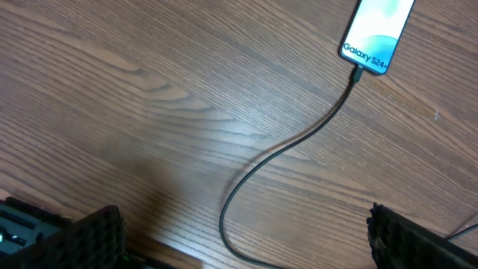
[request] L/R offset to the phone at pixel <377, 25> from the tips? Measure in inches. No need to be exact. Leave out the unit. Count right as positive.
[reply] 8
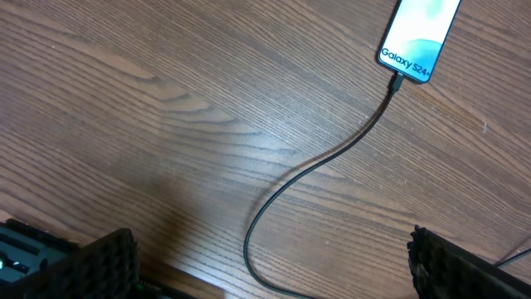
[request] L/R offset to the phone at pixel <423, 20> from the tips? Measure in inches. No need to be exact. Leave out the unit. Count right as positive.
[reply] 8
